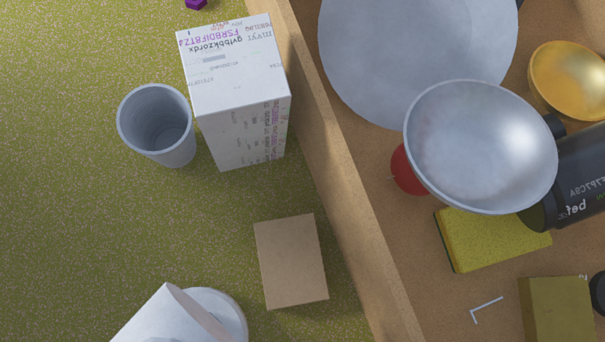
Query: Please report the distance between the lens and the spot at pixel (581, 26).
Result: That's 640 millimeters.
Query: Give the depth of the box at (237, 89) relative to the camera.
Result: Depth: 385 millimeters.
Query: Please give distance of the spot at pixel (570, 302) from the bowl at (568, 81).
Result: My estimate is 263 millimeters.
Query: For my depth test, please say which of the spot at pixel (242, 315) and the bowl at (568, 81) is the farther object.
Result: The bowl at (568, 81) is the more distant one.
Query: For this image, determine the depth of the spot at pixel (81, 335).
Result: The spot at pixel (81, 335) sits about 530 millimeters away.
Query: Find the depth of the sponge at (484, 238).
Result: That's 550 millimeters.
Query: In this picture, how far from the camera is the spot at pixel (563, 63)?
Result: I'd estimate 620 millimeters.
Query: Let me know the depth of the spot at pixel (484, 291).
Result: About 564 millimeters from the camera.
